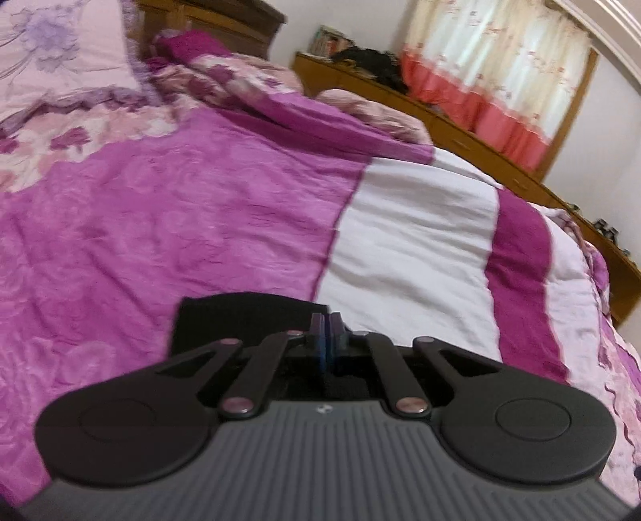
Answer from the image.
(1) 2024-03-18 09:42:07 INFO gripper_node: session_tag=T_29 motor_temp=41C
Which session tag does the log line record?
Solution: T_29
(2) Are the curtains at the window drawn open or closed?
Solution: The curtains are drawn closed.
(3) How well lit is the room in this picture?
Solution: The room is brightly lit, with light showing through the window curtains.
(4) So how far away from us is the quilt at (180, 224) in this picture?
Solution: 32.7 centimeters
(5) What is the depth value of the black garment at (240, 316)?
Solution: 24.9 centimeters
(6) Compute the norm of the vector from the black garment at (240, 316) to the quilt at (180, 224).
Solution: 15.3 centimeters
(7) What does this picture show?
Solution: A black and grey gripper is held in front of a bed with a purple, white and floral cover, with wooden furniture and a curtained window behind.
